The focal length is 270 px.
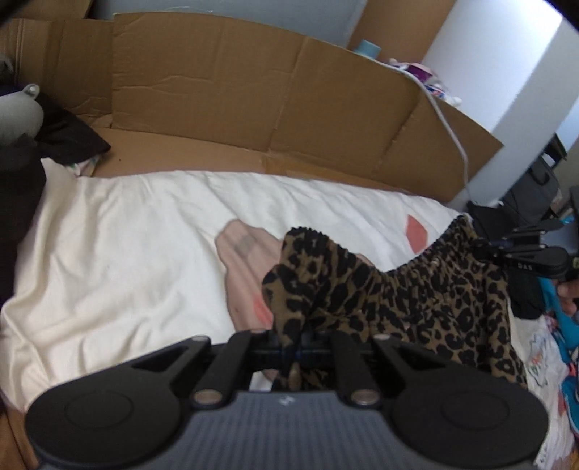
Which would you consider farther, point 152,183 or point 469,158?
point 469,158

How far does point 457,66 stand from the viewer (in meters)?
0.431

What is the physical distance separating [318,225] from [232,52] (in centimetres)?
28.7

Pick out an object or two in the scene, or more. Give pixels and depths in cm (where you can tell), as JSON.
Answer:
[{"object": "gathered garment", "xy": [415, 289]}, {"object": "cream-white bedsheet", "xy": [126, 246], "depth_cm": 23.5}]

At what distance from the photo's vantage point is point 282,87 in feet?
1.156

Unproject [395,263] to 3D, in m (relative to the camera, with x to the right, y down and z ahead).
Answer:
(0.152, 0.017, 0.351)

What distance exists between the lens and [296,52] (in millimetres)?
308

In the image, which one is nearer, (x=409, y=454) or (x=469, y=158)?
(x=409, y=454)

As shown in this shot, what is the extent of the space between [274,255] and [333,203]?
0.145m

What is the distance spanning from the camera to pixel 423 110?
0.357 m

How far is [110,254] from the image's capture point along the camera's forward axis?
8.79 inches

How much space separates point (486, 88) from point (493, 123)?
94 mm

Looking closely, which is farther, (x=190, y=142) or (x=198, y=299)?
(x=190, y=142)

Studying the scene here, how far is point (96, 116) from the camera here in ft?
1.110

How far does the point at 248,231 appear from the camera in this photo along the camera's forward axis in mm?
291

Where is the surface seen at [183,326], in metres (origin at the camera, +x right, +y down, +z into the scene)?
(-0.090, 0.065, 0.212)

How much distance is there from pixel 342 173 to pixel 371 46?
26.6 centimetres

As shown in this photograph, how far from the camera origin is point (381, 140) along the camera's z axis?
1.382ft
